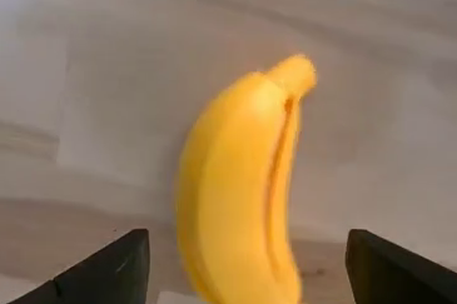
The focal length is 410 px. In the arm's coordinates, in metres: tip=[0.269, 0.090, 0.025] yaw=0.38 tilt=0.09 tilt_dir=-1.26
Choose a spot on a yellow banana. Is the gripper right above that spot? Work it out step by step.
Yellow banana: pixel (241, 203)
Going straight down, the gripper lands at: (254, 229)
Offset right in the image ≈ -0.004 m
Offset up in the image ≈ 0.009 m
Image right, in the arm's axes = (cos(yaw), sin(yaw)) = (cos(0.38), sin(0.38)) = (0.929, 0.371)
Image up, in the arm's axes = (-sin(yaw), cos(yaw)) = (-0.371, 0.929)
Move = offset right × image right + offset up × image up = -0.004 × (0.929, 0.371) + 0.009 × (-0.371, 0.929) = (-0.007, 0.007) m
New position = tip + move = (0.269, 0.090) + (-0.007, 0.007) = (0.262, 0.097) m
Length of the move = √((-0.007)² + 0.007²) = 0.010 m
Lined up (within 0.02 m)? 0.010 < 0.02, so yes
